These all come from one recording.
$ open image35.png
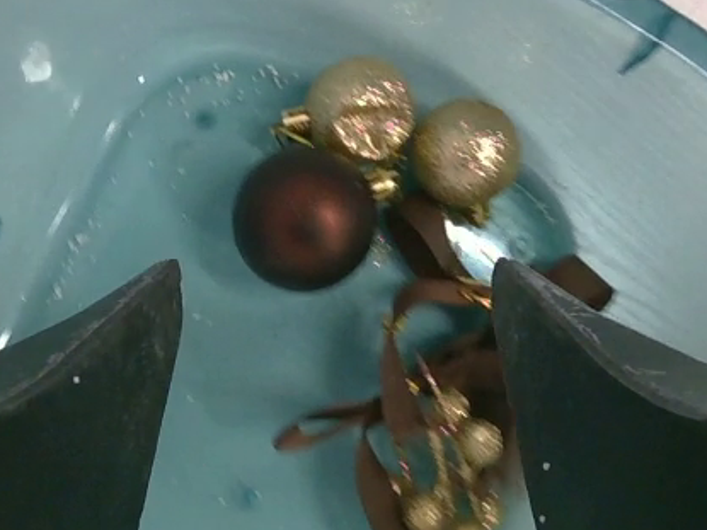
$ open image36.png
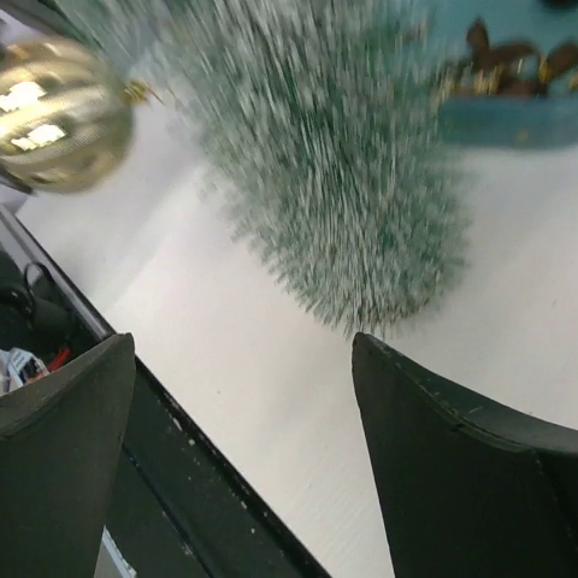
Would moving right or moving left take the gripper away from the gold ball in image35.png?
Left

